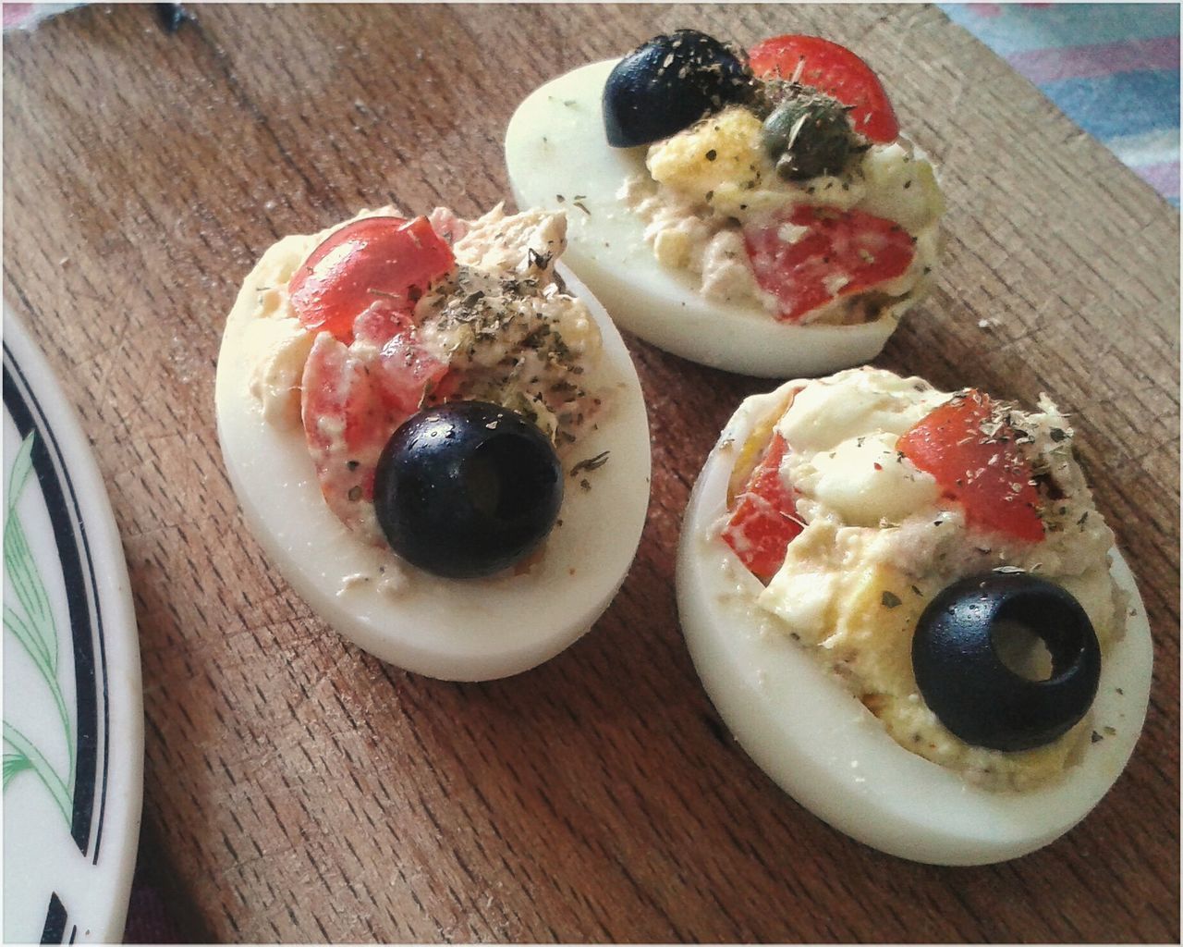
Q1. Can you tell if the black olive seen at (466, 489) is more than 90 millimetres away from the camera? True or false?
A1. true

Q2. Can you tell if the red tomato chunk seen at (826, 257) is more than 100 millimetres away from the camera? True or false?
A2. true

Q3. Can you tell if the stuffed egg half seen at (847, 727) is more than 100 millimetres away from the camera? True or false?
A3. true

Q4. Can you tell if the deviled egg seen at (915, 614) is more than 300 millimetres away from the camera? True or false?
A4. false

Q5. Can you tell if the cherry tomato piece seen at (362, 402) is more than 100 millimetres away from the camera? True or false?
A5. true

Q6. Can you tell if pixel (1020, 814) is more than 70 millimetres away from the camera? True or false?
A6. true

